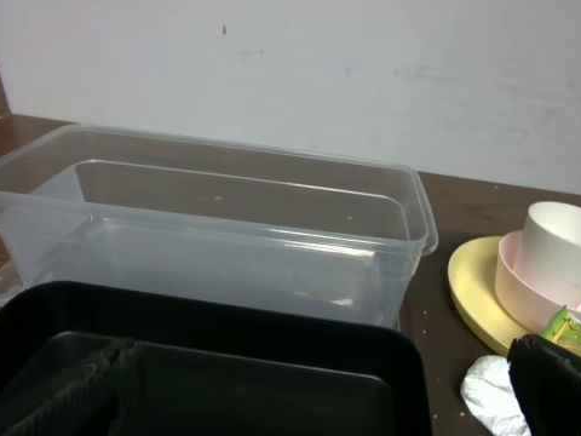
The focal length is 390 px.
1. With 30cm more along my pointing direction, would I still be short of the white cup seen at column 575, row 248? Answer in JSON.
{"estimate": false}
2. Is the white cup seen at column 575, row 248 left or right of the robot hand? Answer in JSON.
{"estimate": "right"}
